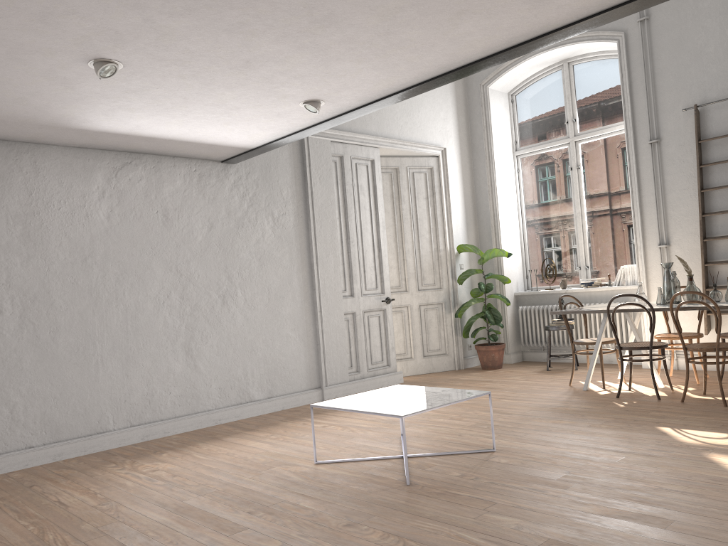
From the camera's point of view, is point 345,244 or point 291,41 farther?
point 345,244

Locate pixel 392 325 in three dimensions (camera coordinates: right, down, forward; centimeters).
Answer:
(33, 56, 749)

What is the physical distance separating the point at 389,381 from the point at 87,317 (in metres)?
3.50

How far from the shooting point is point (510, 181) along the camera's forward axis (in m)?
8.72

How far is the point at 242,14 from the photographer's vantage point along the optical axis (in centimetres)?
297

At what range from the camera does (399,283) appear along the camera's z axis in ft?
26.4

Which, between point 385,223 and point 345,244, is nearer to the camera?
point 345,244

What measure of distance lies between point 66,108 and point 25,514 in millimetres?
2515

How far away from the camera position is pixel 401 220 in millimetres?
8077

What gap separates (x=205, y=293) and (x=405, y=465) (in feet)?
9.73

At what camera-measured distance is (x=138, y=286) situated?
5396 mm

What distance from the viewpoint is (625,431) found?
14.4ft

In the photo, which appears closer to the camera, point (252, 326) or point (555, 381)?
point (252, 326)

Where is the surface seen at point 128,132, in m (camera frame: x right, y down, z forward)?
(-1.80, -1.11, 4.80)

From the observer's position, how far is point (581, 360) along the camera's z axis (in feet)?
26.2

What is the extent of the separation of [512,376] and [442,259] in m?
1.80

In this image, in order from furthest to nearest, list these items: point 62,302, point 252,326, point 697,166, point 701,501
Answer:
point 697,166 > point 252,326 > point 62,302 > point 701,501

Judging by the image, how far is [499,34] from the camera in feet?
11.3

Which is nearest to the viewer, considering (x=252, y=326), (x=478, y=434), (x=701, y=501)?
(x=701, y=501)

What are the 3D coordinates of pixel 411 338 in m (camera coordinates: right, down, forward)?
(0.61, 0.76, 8.04)

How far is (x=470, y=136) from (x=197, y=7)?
20.9ft

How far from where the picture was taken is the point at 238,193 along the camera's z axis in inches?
242

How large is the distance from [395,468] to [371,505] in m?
0.66
